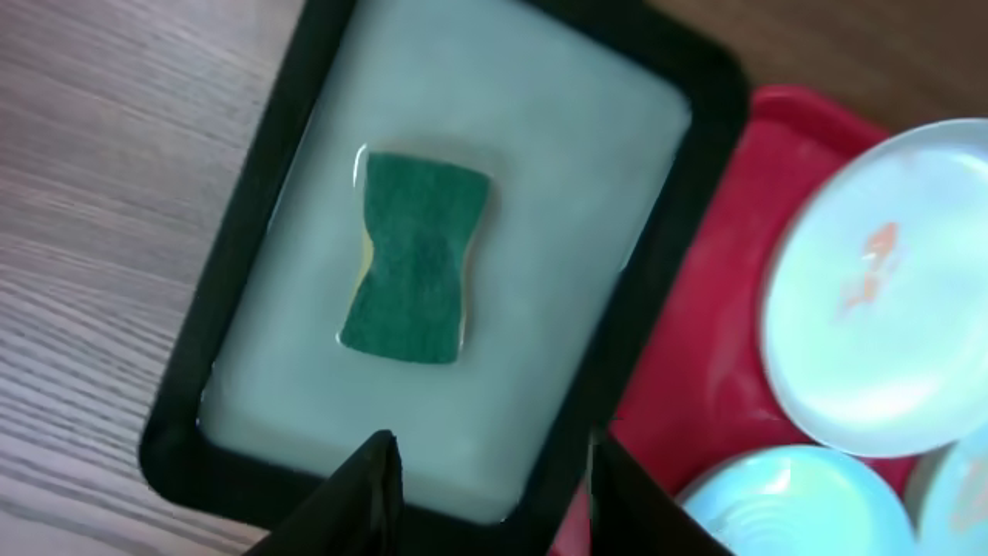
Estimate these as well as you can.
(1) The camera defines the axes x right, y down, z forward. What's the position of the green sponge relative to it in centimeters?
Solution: (-3.0, -3.7, 21.5)
